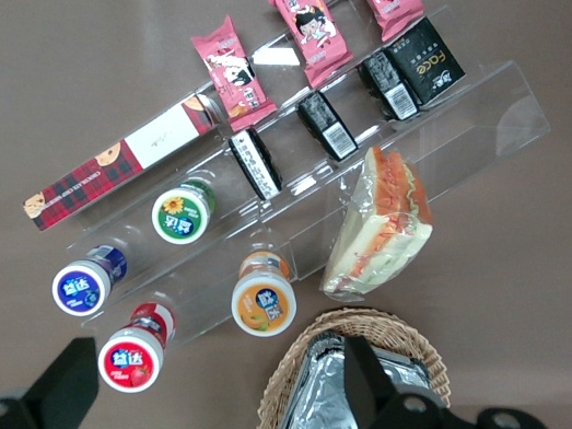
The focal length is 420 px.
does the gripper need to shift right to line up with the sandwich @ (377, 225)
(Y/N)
Y
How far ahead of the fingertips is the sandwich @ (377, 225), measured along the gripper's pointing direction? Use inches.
6.8 in
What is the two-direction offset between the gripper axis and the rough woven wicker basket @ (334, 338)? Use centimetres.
11.2 cm right, 17.4 cm down
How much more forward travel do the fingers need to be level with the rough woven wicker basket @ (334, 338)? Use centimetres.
35.5 cm
